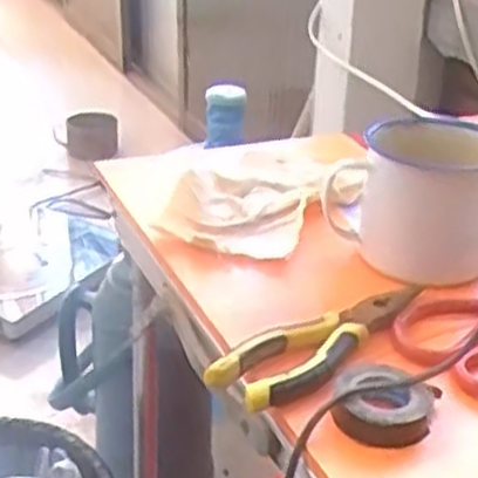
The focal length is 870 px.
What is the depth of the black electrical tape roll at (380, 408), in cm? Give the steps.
Endpoints: (333, 391), (440, 391)
True span ~ 6.1 cm
Span in pixels = 440 - 333 = 107 px
Depth = focal length * true span / span in pixels = 870 * 6.1 / 107 = 49.6 cm
